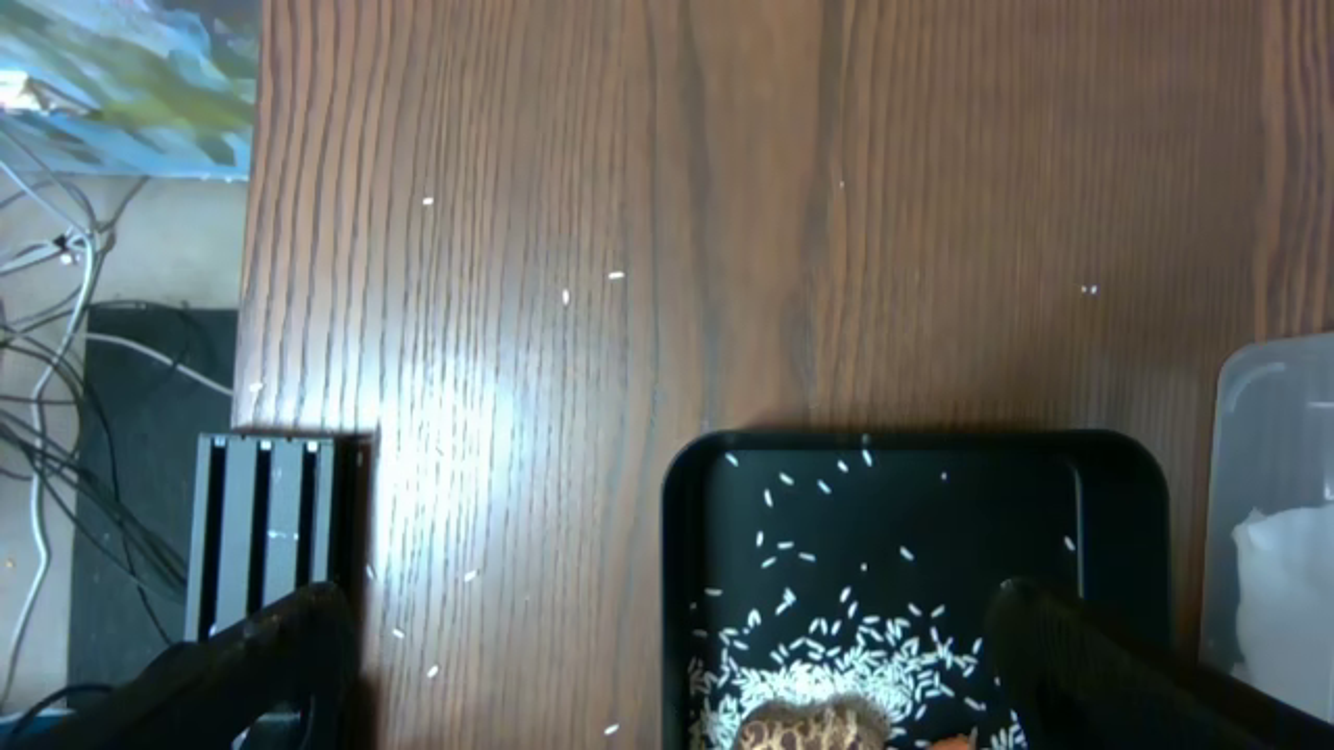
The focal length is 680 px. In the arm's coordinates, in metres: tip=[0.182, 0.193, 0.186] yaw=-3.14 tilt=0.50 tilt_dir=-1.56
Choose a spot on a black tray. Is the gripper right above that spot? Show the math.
Black tray: at (1034, 507)
Where the gripper would land: (670, 484)
Error right in the image: about 0.155 m
Error up in the image: about -0.012 m
Image right, in the arm's axes = (cos(yaw), sin(yaw)) = (cos(-3.14), sin(-3.14)) = (-1.000, -0.002)
Image up, in the arm's axes = (-sin(yaw), cos(yaw)) = (0.002, -1.000)
Move = error right * image right + error up * image up = 0.155 * (-1.000, -0.002) + (-0.012) * (0.002, -1.000) = (-0.155, 0.012) m
New position = tip + move = (0.182, 0.193) + (-0.155, 0.012) = (0.027, 0.205) m
Distance to move = sqrt((-0.155)^2 + 0.012^2) = 0.155 m
Lined up (within 0.02 m)? 0.155 >= 0.02, so no
